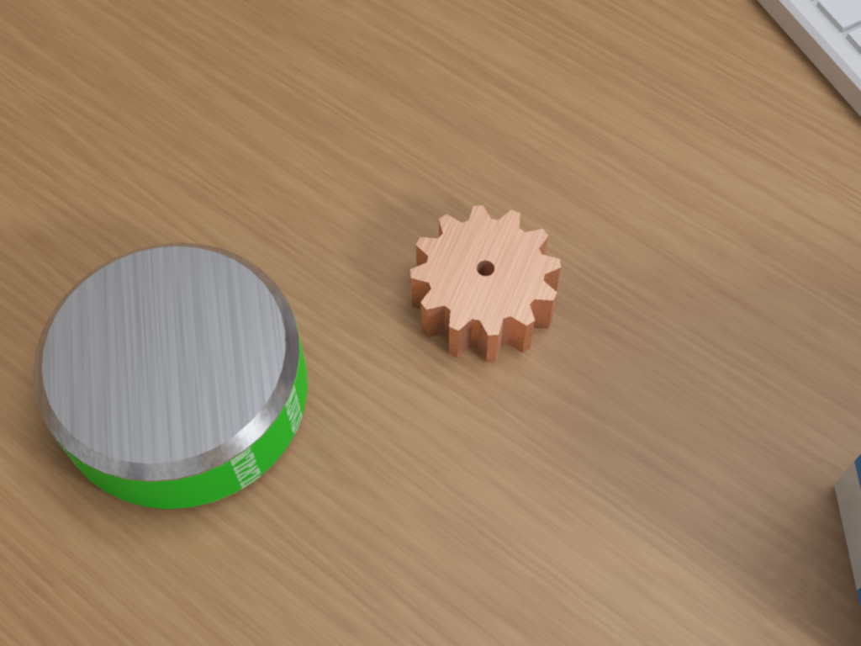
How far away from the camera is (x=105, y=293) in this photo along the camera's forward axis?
14.74 inches

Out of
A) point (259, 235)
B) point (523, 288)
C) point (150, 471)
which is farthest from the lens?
point (259, 235)

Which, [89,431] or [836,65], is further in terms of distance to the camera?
[836,65]

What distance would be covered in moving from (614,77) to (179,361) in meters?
0.212

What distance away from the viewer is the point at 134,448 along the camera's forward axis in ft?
1.145

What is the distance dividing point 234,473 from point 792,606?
0.180 meters

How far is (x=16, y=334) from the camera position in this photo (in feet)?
1.336

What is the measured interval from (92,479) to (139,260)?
2.88 inches

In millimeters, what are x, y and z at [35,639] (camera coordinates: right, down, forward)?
(-123, 98, 357)

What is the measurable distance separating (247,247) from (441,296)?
0.266 feet

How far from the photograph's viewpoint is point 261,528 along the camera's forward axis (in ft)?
1.225

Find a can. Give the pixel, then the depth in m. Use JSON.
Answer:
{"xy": [172, 375], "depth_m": 0.360}

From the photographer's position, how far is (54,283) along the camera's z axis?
0.417 metres

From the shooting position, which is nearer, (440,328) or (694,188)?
(440,328)

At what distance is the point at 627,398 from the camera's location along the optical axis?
394mm

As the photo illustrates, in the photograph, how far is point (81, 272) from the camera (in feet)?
1.374

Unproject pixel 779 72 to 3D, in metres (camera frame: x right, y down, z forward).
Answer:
(0.140, -0.100, 0.461)

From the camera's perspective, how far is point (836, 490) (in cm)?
37.7
